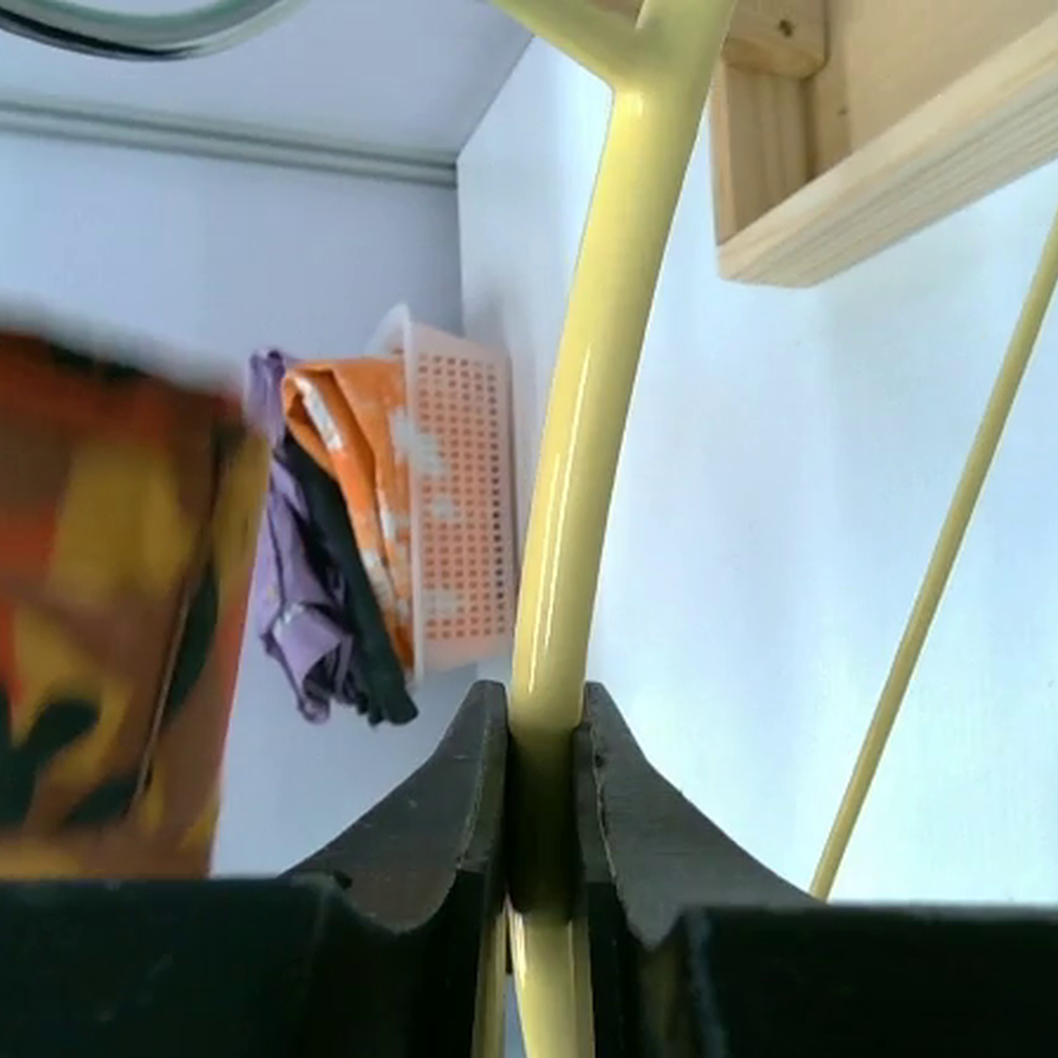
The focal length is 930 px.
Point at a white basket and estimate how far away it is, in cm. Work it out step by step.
Position in the image: (456, 379)
Endpoints: (434, 329), (480, 659)
Apparent span = sqrt((480 - 434)^2 + (659 - 329)^2) = 333 px
Actual span: about 29.2 cm
Depth = focal length * actual span / apparent span = 930 * 29.2 / 333 = 81.5 cm
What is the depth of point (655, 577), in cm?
59.8
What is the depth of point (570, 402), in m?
0.109
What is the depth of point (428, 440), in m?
0.790
